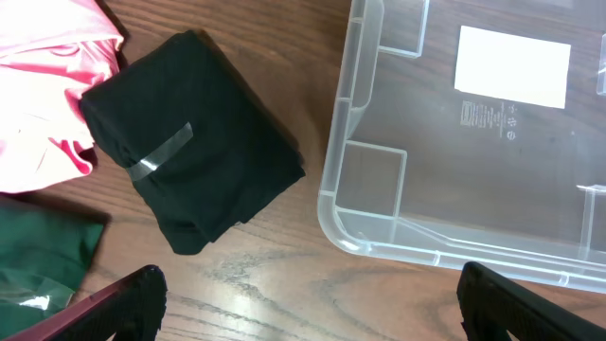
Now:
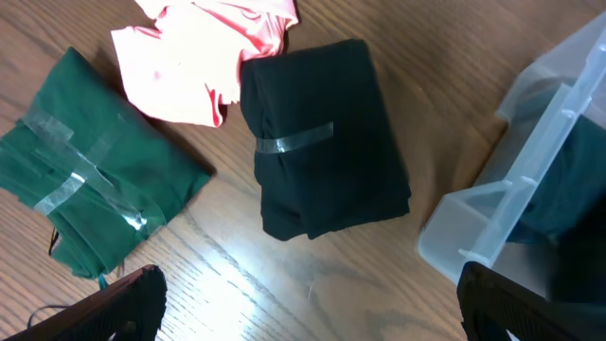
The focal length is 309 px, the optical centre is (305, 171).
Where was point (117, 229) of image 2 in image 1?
[18, 318]
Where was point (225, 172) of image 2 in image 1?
[120, 213]
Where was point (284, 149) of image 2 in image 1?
[152, 168]
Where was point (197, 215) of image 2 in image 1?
[110, 266]
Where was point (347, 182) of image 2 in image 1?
[227, 173]
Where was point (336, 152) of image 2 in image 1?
[204, 150]
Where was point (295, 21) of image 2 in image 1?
[121, 38]
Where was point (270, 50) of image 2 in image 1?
[104, 78]
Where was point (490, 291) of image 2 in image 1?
on the gripper
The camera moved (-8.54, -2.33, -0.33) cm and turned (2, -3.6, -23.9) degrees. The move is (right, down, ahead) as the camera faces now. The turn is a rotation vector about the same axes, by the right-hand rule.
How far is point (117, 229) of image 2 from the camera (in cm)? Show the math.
Match in image 1: (18, 318)
Lens distortion: small
Corrected for the turn = (18, 318) rotated by (-2, 3.6, 23.9) degrees = (15, 202)
Parallax in x = 15 - 117 = -102 px
Pixels from centre = 15 - 305 = -290 px
Depth = (focal length * move right - pixels from centre * move ahead) / parallax = (309 * (-8.54) - (-290) * (-0.33)) / (-102) = (-2638.86 - 95.7) / (-102) = -2734.56 / (-102) = 26.8 cm
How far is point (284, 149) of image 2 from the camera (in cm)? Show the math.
Match in image 1: (152, 168)
Lens distortion: small
Corrected for the turn = (152, 168) rotated by (-2, 3.6, 23.9) degrees = (187, 122)
Parallax in x = 187 - 284 = -97 px
Pixels from centre = 187 - 305 = -118 px
Depth = (focal length * move right - pixels from centre * move ahead) / parallax = (309 * (-8.54) - (-118) * (-0.33)) / (-97) = (-2638.86 - 38.94) / (-97) = -2677.8 / (-97) = 27.6 cm
